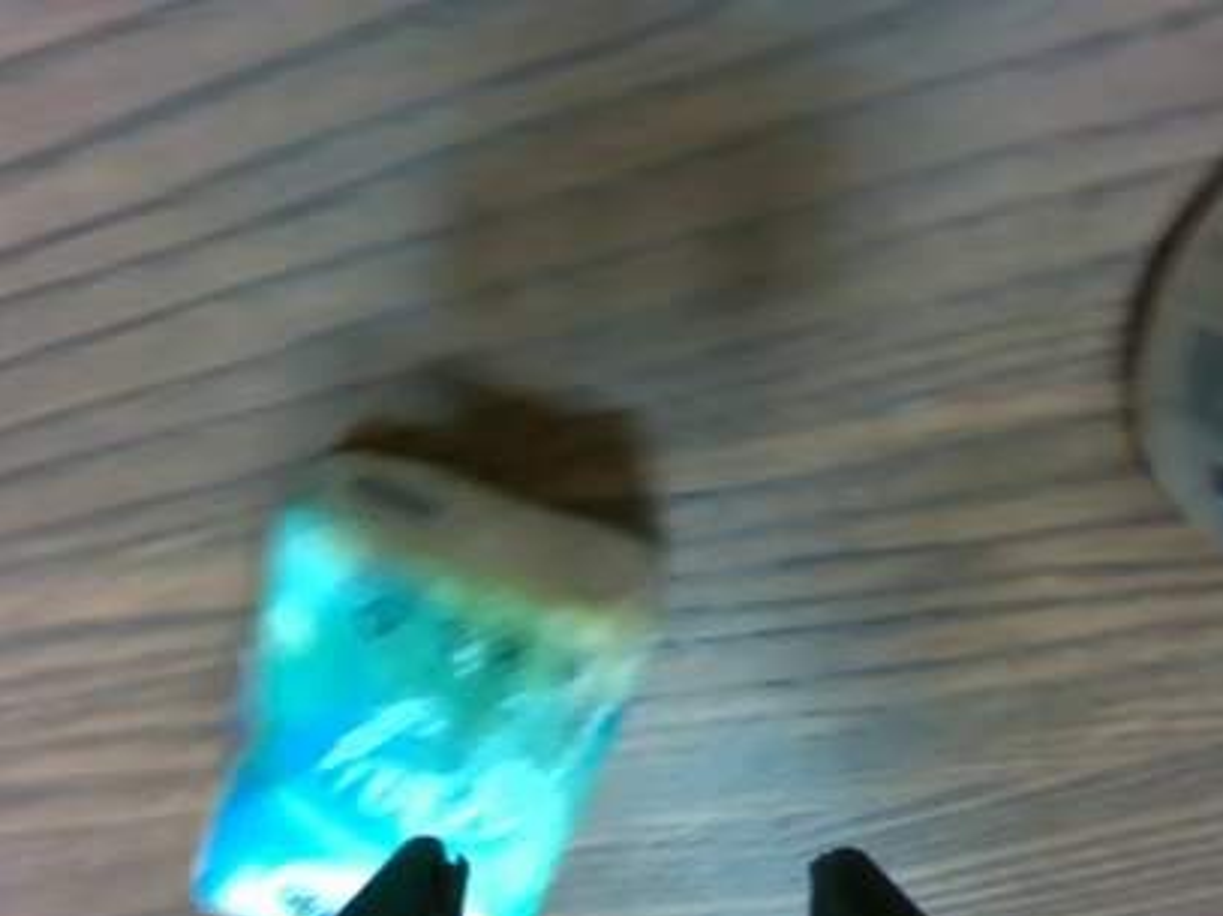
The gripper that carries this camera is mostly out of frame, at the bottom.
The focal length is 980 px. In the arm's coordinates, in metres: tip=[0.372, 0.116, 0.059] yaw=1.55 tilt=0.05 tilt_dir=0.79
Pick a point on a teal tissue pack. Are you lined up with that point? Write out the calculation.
Teal tissue pack: at (461, 602)
Going straight down, the gripper lands at: (650, 645)
Offset right in the picture ~ -0.024 m
Offset up in the picture ~ 0.008 m
Picture right, in the arm's axes = (cos(yaw), sin(yaw)) = (cos(1.55), sin(1.55)) = (0.021, 1.000)
Picture up, in the arm's axes = (-sin(yaw), cos(yaw)) = (-1.000, 0.021)
Move = offset right * picture right + offset up * picture up = -0.024 * (0.021, 1.000) + 0.008 * (-1.000, 0.021) = (-0.009, -0.024) m
Target = tip + move = (0.372, 0.116) + (-0.009, -0.024) = (0.363, 0.092) m
Length of the move = sqrt((-0.009)**2 + (-0.024)**2) = 0.026 m
Lined up (within 0.02 m)? 0.026 >= 0.02, so no
